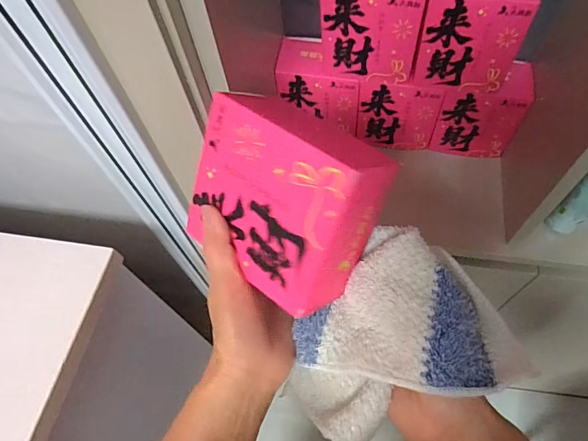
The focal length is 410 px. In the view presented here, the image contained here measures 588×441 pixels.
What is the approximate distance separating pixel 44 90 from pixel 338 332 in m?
0.30

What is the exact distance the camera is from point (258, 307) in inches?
11.11

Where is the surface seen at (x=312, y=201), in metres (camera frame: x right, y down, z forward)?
(0.011, -0.010, 0.230)

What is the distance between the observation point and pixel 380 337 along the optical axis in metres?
0.26

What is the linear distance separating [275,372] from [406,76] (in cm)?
36.2

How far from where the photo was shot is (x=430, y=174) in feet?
1.85

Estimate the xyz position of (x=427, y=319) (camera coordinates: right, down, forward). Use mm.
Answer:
(79, 59, 233)

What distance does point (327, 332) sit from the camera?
274mm

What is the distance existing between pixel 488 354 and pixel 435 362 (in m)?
0.04

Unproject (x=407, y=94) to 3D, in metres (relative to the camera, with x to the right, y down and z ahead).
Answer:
(0.139, -0.152, 0.495)

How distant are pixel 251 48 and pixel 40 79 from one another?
0.24 meters

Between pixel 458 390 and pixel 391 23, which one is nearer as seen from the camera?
pixel 458 390

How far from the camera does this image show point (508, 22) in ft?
1.28

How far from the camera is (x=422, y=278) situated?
25.0 centimetres

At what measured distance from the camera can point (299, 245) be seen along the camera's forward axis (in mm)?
242

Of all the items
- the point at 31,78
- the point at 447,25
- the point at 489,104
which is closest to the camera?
the point at 31,78

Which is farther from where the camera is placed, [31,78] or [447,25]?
[447,25]

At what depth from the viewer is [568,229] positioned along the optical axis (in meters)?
0.48

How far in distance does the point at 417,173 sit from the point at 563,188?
0.700 feet

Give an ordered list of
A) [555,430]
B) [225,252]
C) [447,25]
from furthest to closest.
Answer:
1. [555,430]
2. [447,25]
3. [225,252]

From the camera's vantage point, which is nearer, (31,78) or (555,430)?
(31,78)

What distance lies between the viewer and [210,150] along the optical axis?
27.9 cm

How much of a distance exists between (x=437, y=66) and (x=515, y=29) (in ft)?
0.28
